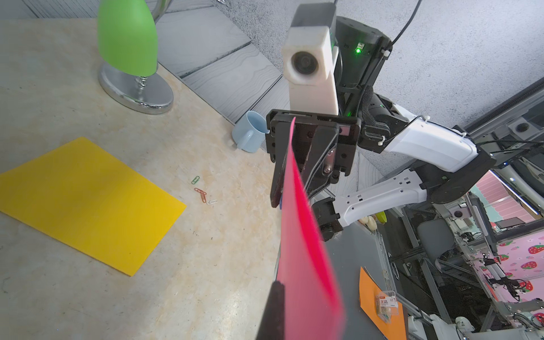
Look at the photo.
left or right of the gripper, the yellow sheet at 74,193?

left

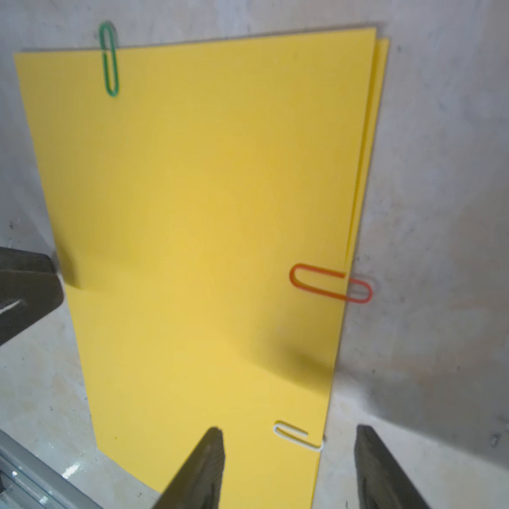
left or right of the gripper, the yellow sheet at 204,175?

left

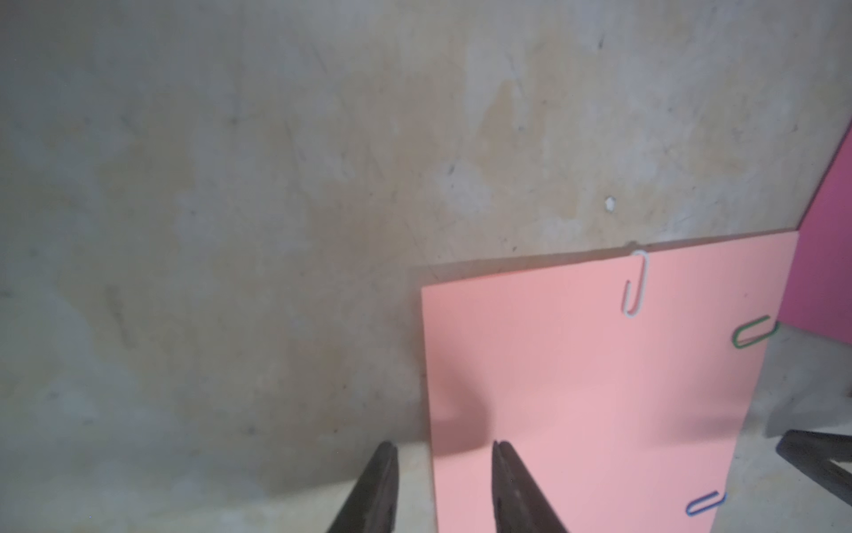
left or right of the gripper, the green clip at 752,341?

right

